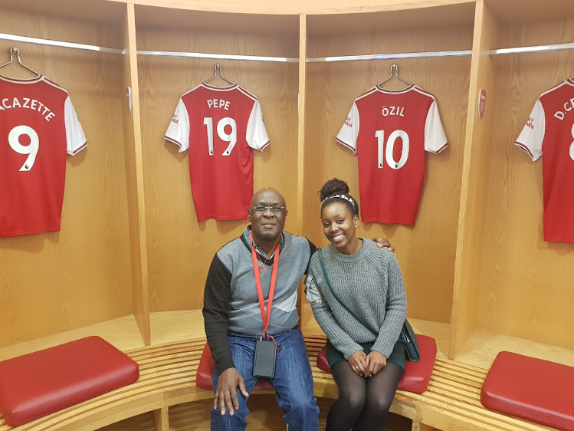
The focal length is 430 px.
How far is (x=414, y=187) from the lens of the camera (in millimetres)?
2694

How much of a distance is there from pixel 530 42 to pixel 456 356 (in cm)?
176

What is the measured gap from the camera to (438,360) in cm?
226

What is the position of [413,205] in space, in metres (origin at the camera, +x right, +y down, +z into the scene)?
(0.80, -0.06, 2.73)

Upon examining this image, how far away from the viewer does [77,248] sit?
269cm

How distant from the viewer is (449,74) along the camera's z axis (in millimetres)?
2610

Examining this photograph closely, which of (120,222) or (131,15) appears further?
(120,222)

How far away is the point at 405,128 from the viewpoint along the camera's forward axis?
8.69 feet

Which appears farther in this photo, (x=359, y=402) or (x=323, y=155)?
(x=323, y=155)

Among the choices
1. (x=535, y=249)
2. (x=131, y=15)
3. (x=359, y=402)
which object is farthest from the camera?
(x=535, y=249)

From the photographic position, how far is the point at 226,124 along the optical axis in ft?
9.14

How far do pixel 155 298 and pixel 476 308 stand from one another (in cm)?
211

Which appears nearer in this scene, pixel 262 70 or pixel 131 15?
pixel 131 15

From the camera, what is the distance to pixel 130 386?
2.00 metres

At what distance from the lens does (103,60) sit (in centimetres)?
261

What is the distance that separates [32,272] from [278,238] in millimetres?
1573

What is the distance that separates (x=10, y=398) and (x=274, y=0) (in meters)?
2.42

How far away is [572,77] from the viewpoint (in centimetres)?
231

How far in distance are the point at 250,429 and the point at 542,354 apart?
5.49 feet

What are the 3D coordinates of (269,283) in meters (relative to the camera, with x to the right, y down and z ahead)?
(-0.08, 0.30, 1.94)

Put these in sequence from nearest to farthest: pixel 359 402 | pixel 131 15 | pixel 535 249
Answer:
1. pixel 359 402
2. pixel 131 15
3. pixel 535 249

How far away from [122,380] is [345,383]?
3.34ft

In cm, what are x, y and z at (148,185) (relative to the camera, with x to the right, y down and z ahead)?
(-91, -20, 283)
